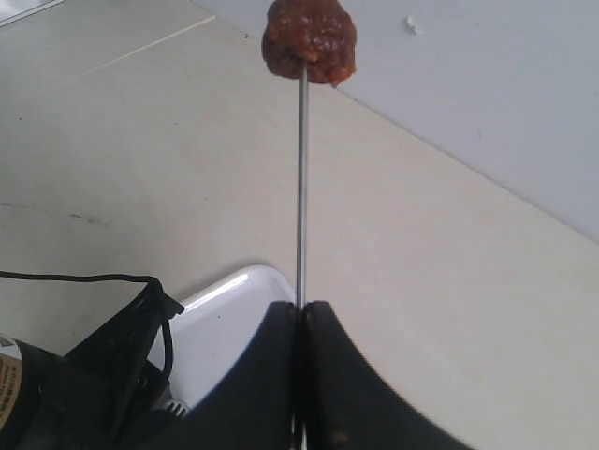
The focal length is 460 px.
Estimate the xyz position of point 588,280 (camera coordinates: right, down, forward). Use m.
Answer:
(0.225, 0.058, 0.361)

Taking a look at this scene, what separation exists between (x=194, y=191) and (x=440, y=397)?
1.102 ft

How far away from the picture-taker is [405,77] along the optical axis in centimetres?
49.8

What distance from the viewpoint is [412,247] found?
16.34 inches

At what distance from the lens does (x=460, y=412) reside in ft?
1.013

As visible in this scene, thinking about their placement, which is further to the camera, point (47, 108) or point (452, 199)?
point (47, 108)

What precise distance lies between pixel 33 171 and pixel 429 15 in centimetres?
52.5

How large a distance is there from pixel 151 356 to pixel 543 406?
0.289 meters

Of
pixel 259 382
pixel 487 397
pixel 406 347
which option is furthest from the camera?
pixel 406 347

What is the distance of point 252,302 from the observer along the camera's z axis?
1.311 feet

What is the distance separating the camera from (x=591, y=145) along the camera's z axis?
347 mm

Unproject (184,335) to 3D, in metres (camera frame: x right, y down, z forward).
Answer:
(-0.095, 0.108, 0.388)

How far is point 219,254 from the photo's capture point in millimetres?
451

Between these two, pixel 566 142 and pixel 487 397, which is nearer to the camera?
pixel 487 397

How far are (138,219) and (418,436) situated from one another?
48.7 centimetres

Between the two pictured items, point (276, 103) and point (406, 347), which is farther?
point (276, 103)

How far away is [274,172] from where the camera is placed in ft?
1.730

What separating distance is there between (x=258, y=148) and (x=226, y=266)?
7.19 inches

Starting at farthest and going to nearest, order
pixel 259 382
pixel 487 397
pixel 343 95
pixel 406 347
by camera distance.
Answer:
pixel 343 95
pixel 406 347
pixel 487 397
pixel 259 382

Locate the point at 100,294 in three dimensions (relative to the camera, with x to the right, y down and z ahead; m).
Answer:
(-0.187, 0.084, 0.442)

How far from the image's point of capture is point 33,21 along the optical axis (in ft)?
3.500

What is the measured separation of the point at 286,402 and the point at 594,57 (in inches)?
13.24

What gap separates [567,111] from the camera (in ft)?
1.153
